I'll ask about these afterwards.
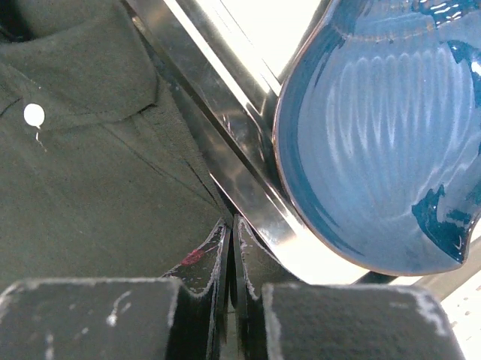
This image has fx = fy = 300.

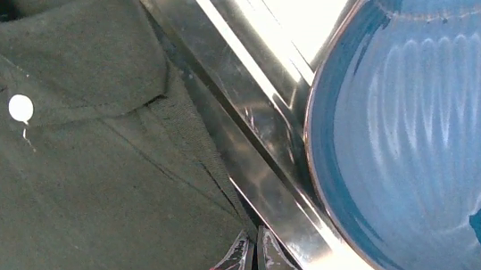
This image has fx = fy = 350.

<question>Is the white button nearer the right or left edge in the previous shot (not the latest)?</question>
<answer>Left</answer>
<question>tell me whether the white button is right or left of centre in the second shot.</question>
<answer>Left</answer>
